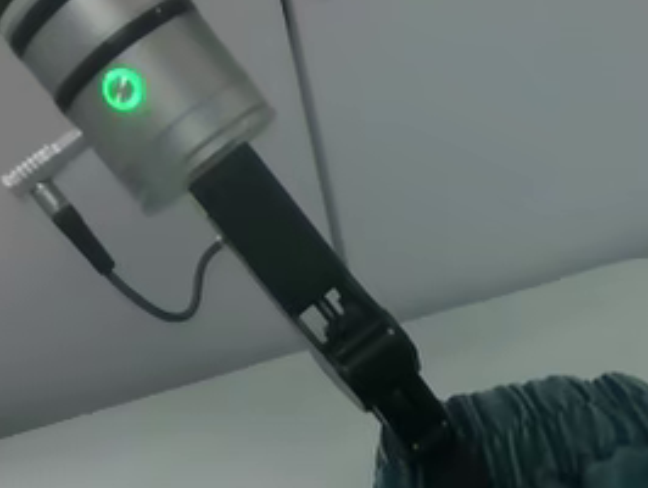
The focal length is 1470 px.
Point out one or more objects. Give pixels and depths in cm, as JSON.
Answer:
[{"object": "puckered waist", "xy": [561, 430], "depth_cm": 52.7}, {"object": "grey wall", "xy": [600, 10], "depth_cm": 83.7}]

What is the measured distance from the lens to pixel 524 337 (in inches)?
30.86

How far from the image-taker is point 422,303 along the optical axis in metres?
0.860

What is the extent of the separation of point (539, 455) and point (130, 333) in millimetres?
354

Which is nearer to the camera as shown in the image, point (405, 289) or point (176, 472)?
point (176, 472)

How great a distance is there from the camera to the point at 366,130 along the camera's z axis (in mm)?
823

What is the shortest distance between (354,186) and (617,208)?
0.164 meters

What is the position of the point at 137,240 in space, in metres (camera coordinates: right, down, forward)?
(-0.101, -0.002, 0.810)

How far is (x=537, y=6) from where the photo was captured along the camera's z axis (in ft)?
2.712

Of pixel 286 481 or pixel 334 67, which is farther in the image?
pixel 334 67

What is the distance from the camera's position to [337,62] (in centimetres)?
80.8

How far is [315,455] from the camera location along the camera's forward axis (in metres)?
0.686

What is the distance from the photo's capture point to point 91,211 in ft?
2.631

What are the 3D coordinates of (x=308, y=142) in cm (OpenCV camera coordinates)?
(-0.8, -5.5, 81.6)

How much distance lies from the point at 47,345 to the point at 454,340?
221 mm

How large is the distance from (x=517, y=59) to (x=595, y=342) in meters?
0.174

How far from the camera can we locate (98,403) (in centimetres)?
82.9
